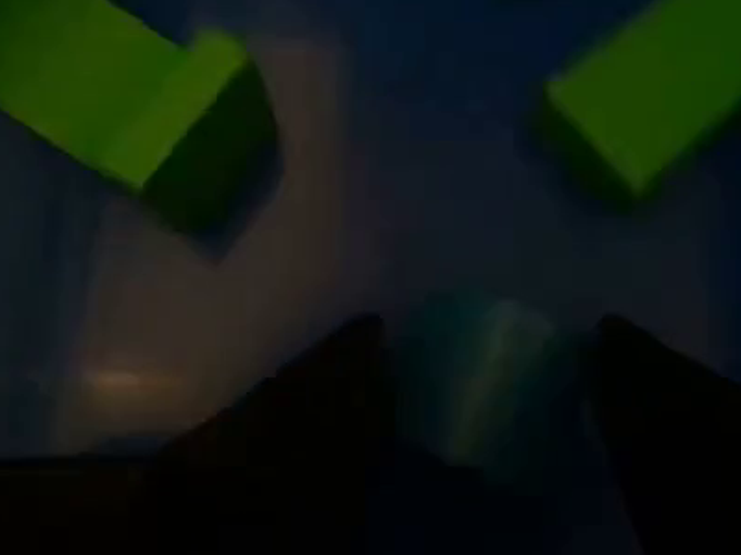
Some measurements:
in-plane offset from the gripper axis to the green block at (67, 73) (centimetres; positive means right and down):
(-7.1, -4.7)
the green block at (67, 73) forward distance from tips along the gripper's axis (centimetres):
0.8
